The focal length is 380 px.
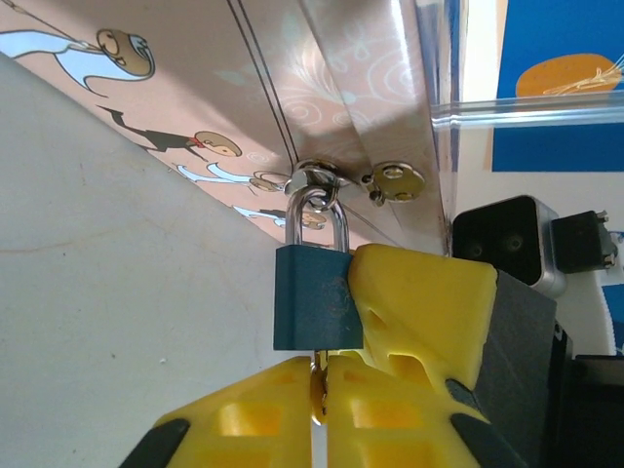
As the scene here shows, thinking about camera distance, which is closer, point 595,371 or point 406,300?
point 406,300

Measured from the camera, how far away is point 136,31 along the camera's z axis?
64 mm

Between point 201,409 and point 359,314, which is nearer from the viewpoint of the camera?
point 201,409

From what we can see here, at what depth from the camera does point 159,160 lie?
0.12 m

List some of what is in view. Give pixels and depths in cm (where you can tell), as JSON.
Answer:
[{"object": "padlock", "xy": [309, 297], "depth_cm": 9.0}, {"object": "silvery shackle", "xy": [314, 218]}, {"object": "brass key", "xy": [318, 390], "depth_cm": 8.6}]

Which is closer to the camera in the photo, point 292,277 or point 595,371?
point 292,277

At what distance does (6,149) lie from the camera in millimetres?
81

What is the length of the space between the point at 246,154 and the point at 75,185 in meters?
0.04

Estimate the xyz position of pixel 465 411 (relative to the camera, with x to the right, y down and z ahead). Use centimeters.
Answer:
(2.6, 3.0, 6.5)

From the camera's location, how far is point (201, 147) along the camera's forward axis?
0.10m

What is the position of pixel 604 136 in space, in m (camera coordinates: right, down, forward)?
(0.542, -0.181, 0.705)

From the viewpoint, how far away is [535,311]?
0.332 feet

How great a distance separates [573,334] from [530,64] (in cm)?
67.2

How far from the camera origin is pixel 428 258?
9.3 cm

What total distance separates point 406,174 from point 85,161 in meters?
0.08

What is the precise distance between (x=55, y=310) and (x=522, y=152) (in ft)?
2.69

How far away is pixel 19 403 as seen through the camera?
86mm

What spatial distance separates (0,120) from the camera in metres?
0.08
